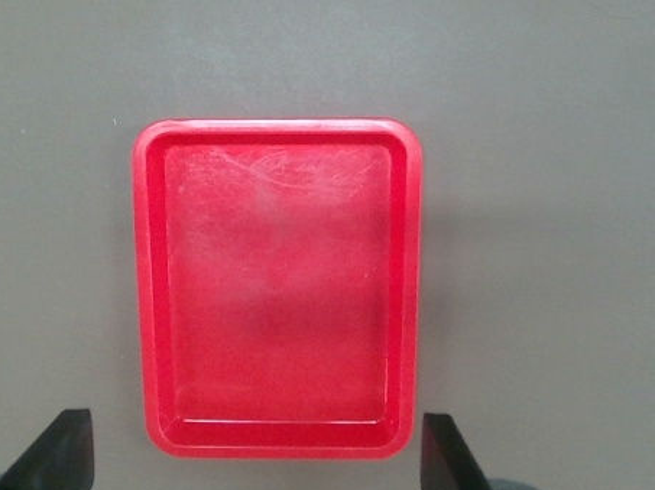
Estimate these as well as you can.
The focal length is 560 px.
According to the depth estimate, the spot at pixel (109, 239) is 0.547 meters from the camera.
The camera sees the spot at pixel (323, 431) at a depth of 0.579 meters.
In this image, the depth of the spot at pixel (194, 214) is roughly 0.543 meters.
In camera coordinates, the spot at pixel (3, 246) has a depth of 0.546 meters.
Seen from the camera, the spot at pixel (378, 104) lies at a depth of 0.528 meters.
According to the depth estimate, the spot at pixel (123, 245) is 0.549 meters from the camera.
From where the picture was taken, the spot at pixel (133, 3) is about 0.504 meters away.
